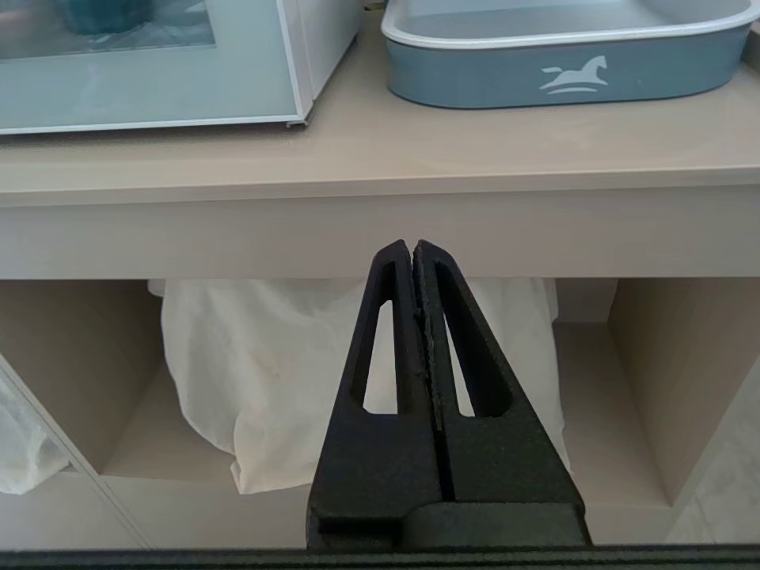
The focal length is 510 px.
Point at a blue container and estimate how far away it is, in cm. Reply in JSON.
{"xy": [484, 54], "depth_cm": 43.7}
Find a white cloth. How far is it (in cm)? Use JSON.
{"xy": [256, 333], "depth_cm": 65.9}
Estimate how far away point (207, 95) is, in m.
0.444
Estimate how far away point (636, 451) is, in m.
0.723
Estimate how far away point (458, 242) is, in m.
0.419
